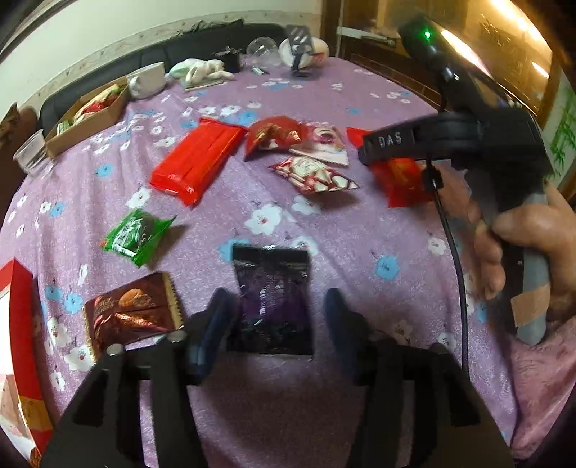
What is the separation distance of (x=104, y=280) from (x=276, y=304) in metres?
0.125

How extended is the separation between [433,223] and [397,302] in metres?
0.091

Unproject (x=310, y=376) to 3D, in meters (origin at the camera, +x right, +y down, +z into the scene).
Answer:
(0.018, 0.073, 0.099)

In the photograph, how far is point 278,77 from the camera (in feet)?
1.207

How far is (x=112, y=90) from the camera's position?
1.125 feet

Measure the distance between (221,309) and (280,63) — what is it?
55.8 cm

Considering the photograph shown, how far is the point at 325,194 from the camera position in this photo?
17.4 centimetres

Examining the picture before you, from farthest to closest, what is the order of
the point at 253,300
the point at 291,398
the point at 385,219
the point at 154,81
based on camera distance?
the point at 154,81 → the point at 385,219 → the point at 253,300 → the point at 291,398

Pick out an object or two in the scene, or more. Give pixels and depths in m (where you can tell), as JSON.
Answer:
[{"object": "cardboard box", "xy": [86, 122]}, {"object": "dark purple snack packet", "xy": [272, 306], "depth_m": 0.118}, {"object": "brown biscuit packet", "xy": [131, 310], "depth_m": 0.102}, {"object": "clear plastic cup", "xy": [32, 157]}, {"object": "pink Lotso packet", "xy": [328, 142], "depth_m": 0.195}, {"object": "green packet", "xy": [137, 236], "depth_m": 0.130}]

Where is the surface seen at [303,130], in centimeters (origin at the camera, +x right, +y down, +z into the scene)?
(2.5, -10.0, 19.3)

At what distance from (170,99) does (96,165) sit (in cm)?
18.9

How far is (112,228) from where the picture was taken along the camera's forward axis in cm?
14.9

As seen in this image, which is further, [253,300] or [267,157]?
[267,157]

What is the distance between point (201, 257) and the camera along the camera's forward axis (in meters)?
0.140

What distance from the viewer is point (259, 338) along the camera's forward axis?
10.9cm

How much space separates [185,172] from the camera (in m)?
0.169

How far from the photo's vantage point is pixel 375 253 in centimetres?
14.4
